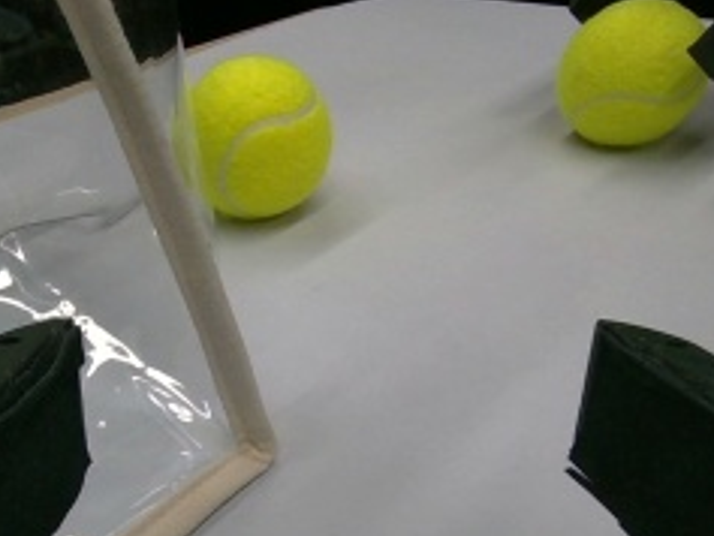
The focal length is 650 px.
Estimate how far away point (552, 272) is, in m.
0.24
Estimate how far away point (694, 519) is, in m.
0.07
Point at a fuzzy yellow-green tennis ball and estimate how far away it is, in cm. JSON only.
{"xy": [260, 118], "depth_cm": 25.0}
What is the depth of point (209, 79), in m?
0.26
